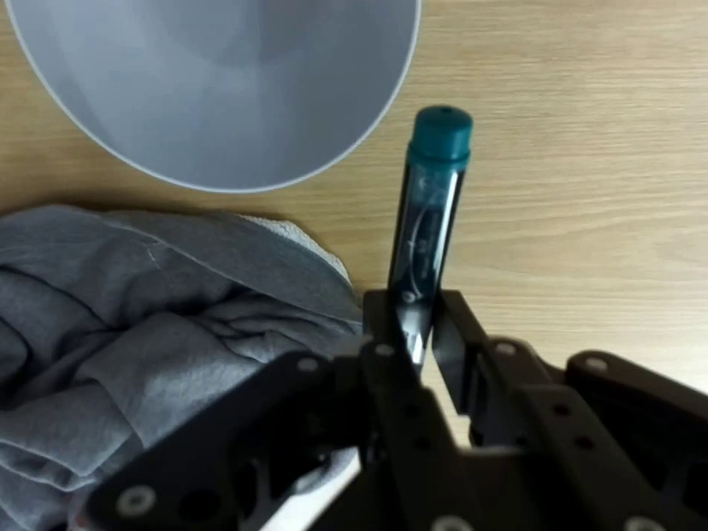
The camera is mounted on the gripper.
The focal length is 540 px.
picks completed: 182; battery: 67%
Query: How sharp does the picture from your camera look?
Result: It's a little soft and blurry, though the main shapes are still easy to make out.
Query: Tell me how far into the scene the gray sweatshirt seen at x=132, y=332 sits, measured from the camera. In cm, please. No need to be exact. Reply in plain English.
Result: It's 36 centimetres away.
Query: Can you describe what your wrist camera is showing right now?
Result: I'm looking down at a light wood-grain surface, with my black gripper holding a slim, clear-bodied item that has a teal end. A grey bowl is partly in view at the top left, and a crumpled piece of grey fabric lies below it.
Query: Could you check if the marker seen at x=427, y=228 is closer to the camera than 11 centimetres? Answer yes or no.
Result: No.
Query: Camera distance of the gray bowl seen at x=243, y=110, in cm? No need to be exact. Reply in plain English.
Result: Looks like 28 centimetres.
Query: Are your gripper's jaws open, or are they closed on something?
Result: They're closed on a slim item with a clear body.
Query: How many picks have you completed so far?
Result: I've completed 182 picks.
